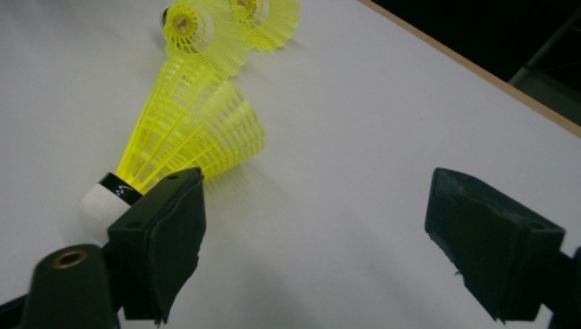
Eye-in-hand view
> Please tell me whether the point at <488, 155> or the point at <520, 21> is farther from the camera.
the point at <520, 21>
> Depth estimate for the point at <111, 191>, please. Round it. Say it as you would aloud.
eleven centimetres
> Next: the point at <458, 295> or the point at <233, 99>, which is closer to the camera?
the point at <233, 99>
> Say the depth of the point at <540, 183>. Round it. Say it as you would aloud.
twenty-four centimetres
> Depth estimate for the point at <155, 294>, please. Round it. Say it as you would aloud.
six centimetres
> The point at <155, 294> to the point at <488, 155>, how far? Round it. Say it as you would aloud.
twenty-seven centimetres
